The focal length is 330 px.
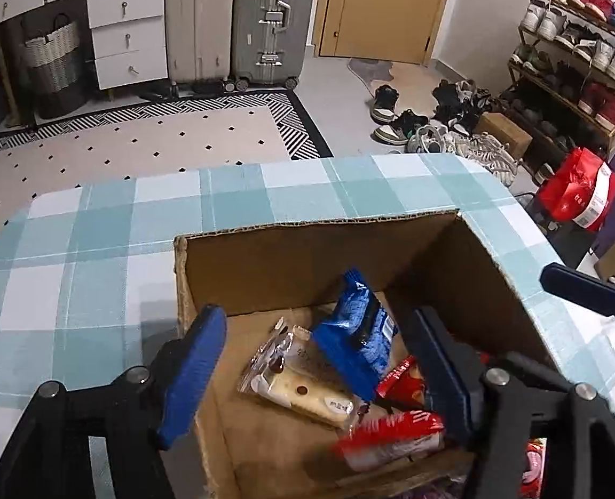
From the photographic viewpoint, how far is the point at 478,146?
127.7 centimetres

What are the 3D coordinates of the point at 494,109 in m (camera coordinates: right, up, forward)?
(1.029, 0.761, 1.478)

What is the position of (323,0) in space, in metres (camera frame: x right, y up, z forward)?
(0.084, 1.518, 1.589)

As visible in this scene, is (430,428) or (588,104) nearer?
(430,428)

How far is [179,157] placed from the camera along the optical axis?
1.101 meters

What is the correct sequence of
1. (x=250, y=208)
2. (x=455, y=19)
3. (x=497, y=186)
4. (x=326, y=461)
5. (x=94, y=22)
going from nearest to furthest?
(x=326, y=461)
(x=250, y=208)
(x=497, y=186)
(x=94, y=22)
(x=455, y=19)

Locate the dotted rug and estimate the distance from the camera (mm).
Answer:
[113, 157], 1058 mm

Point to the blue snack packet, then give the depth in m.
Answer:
(354, 343), 0.209 m

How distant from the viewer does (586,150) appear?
2.308 ft

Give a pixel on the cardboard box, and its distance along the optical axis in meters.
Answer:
[306,263], 0.228 meters

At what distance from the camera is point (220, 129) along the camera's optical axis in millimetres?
1237

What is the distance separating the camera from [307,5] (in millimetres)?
1191

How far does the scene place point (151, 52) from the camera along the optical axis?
3.789ft

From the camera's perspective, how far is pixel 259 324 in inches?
10.38

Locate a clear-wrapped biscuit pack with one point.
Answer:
(295,380)

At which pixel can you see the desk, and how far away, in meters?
(76, 263), 0.273 meters

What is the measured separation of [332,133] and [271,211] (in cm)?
107.2

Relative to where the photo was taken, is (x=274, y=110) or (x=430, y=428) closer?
(x=430, y=428)

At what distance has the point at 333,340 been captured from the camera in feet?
0.693

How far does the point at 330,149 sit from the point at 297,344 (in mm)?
1106

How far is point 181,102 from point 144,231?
1.296m

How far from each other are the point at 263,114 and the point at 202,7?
22.77 inches

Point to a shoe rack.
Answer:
(589, 55)
